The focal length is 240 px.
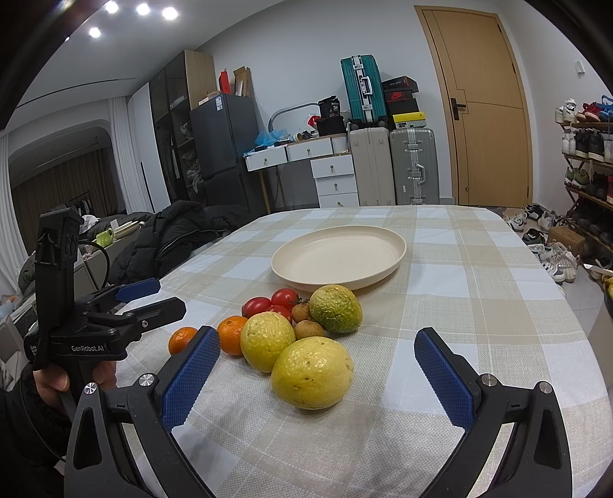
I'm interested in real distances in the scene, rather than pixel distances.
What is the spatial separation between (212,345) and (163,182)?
11.328ft

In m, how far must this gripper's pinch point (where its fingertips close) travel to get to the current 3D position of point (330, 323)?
0.087

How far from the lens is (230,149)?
2.010 metres

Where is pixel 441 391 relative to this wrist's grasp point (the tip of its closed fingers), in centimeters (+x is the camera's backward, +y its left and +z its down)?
(5.4, -4.9, 1.5)

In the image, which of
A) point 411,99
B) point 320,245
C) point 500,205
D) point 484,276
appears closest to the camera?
point 484,276

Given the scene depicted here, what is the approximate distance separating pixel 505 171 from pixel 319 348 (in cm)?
264.0

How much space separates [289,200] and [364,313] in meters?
2.465

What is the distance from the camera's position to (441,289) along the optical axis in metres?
0.259

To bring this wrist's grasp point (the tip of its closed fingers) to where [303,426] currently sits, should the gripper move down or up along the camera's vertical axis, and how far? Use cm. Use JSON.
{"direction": "down", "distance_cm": 8.3}

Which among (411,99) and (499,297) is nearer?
(499,297)

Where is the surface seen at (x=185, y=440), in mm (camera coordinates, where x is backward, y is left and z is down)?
(-132, 110, 147)

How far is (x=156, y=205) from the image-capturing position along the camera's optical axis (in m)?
2.821

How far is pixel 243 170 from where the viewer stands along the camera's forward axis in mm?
2143

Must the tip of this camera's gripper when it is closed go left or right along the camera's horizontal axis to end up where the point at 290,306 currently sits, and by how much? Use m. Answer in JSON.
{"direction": "left", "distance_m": 0.031}

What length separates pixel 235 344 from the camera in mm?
206

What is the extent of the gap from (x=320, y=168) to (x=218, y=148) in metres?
1.104

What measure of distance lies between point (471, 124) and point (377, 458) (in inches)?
100.76

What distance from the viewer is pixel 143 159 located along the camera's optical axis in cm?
250.0

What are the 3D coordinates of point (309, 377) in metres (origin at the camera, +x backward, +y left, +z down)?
(-0.138, 0.005, 0.072)

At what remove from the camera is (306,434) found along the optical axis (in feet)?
0.449

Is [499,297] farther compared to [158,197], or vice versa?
[158,197]

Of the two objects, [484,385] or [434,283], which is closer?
[484,385]

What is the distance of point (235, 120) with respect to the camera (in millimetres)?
1942

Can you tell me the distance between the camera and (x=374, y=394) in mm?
159

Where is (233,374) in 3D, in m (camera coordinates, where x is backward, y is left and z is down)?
(-0.198, 0.081, 0.105)

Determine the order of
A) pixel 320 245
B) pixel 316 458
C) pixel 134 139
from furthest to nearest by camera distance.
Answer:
pixel 134 139 → pixel 320 245 → pixel 316 458

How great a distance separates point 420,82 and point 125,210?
428.6cm
